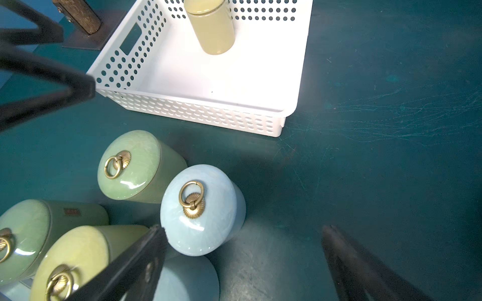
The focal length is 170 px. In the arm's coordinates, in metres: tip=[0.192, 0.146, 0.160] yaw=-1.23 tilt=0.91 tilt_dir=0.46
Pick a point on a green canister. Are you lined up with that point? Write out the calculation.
Green canister: pixel (41, 225)
Spot straight below the gripper: (258, 233)
Error right in the image: about -0.242 m
Error up in the image: about 0.007 m
Image right, in the arm's axes = (cos(yaw), sin(yaw)) = (cos(-1.23), sin(-1.23)) = (0.334, -0.942)
Image up, in the arm's axes = (-sin(yaw), cos(yaw)) = (0.942, 0.334)
Move = error right * image right + error up * image up = -0.242 * (0.334, -0.942) + 0.007 * (0.942, 0.334) = (-0.074, 0.230) m
Target = tip + move = (0.192, 0.146) + (-0.074, 0.230) = (0.118, 0.376) m
Distance to move = sqrt((-0.074)^2 + 0.230^2) = 0.242 m
Lined up (within 0.02 m)? 0.242 >= 0.02, so no
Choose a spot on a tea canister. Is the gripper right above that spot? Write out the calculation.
Tea canister: pixel (139, 165)
Spot straight below the gripper: (258, 233)
Error right in the image: about -0.133 m
Error up in the image: about 0.068 m
Image right, in the arm's axes = (cos(yaw), sin(yaw)) = (cos(-1.23), sin(-1.23)) = (0.334, -0.942)
Image up, in the arm's axes = (-sin(yaw), cos(yaw)) = (0.942, 0.334)
Move = error right * image right + error up * image up = -0.133 * (0.334, -0.942) + 0.068 * (0.942, 0.334) = (0.020, 0.148) m
Target = tip + move = (0.192, 0.146) + (0.020, 0.148) = (0.212, 0.294) m
Distance to move = sqrt(0.020^2 + 0.148^2) = 0.149 m
Lined up (within 0.02 m)? 0.149 >= 0.02, so no
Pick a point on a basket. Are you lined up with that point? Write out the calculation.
Basket: pixel (235, 90)
Spot straight below the gripper: (258, 233)
Error right in the image: about -0.036 m
Error up in the image: about 0.233 m
Image right, in the arm's axes = (cos(yaw), sin(yaw)) = (cos(-1.23), sin(-1.23)) = (0.334, -0.942)
Image up, in the arm's axes = (-sin(yaw), cos(yaw)) = (0.942, 0.334)
Move = error right * image right + error up * image up = -0.036 * (0.334, -0.942) + 0.233 * (0.942, 0.334) = (0.207, 0.112) m
Target = tip + move = (0.192, 0.146) + (0.207, 0.112) = (0.399, 0.258) m
Distance to move = sqrt(0.207^2 + 0.112^2) = 0.235 m
Lined up (within 0.02 m)? 0.235 >= 0.02, so no
